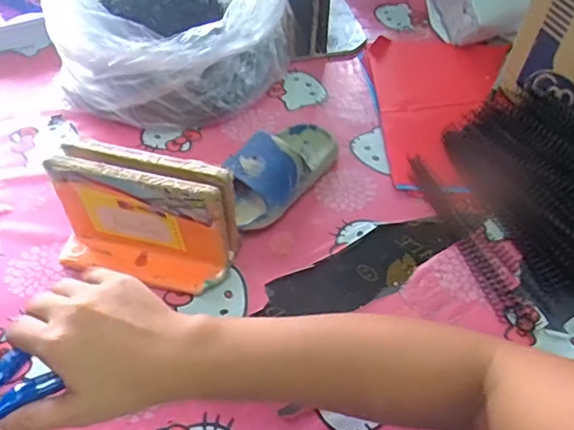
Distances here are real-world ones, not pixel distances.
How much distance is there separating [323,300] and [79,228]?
9.69 inches

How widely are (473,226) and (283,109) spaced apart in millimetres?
282

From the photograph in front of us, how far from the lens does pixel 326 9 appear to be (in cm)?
68.8

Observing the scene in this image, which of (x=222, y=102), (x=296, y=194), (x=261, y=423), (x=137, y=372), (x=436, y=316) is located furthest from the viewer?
(x=222, y=102)

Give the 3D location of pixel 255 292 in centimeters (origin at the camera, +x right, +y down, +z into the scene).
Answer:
(-2.9, 7.3, 48.7)

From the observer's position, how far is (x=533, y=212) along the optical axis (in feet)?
1.644

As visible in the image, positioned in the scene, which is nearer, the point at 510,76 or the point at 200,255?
the point at 200,255

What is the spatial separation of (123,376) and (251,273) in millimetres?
209

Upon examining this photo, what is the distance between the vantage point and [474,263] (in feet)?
1.647

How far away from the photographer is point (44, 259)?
1.665ft

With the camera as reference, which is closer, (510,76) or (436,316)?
(436,316)

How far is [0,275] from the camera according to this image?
49.7 centimetres

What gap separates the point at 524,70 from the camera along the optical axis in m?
0.622

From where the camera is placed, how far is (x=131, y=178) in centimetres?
43.2

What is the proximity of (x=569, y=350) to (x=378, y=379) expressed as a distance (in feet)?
0.742

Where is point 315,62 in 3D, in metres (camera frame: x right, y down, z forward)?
(0.041, -0.219, 0.745)

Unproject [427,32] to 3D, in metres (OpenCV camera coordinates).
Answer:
(0.214, -0.280, 0.793)

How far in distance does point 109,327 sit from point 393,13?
70.8cm

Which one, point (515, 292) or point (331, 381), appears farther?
point (515, 292)

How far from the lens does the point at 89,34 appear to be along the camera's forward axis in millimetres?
559

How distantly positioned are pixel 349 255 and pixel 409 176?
0.129m

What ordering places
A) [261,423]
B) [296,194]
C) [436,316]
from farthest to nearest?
1. [296,194]
2. [436,316]
3. [261,423]

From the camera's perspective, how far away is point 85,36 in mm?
565
